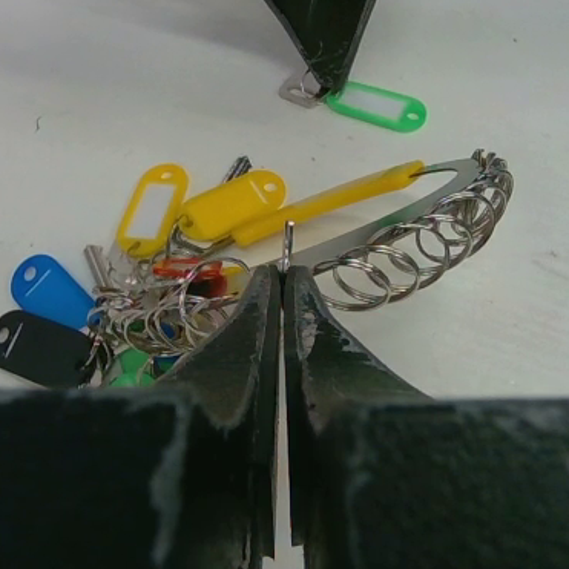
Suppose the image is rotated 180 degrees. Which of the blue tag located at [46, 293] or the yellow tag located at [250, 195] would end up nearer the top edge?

the blue tag

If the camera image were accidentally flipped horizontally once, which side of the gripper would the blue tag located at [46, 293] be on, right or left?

right

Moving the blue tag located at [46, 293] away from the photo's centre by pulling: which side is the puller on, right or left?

left

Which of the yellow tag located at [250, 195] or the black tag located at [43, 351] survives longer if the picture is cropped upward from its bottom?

the yellow tag

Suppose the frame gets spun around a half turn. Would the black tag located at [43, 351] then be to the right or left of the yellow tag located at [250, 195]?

right

